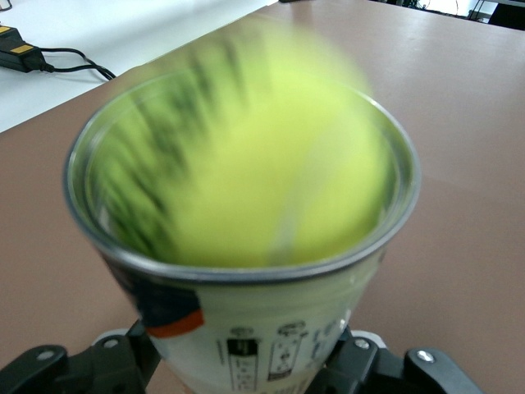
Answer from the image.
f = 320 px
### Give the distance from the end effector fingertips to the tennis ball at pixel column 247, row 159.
approximately 8.8 centimetres

